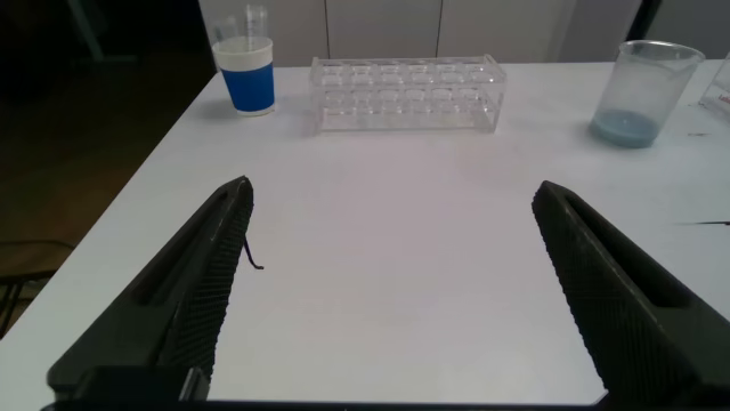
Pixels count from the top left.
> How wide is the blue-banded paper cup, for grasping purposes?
6.3 cm
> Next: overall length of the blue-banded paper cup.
10.1 cm
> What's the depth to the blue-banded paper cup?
46.2 cm
